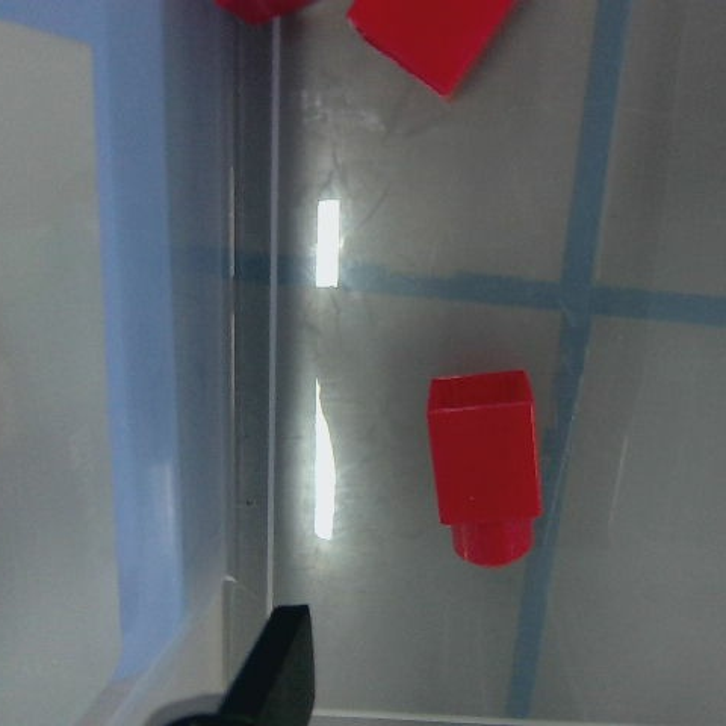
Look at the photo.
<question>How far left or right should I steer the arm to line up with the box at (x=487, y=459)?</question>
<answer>Left 0.7 cm.</answer>
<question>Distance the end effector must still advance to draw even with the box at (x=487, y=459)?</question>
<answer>4.3 cm.</answer>
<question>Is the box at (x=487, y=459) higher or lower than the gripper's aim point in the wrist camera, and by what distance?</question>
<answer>Up 2.6 cm.</answer>
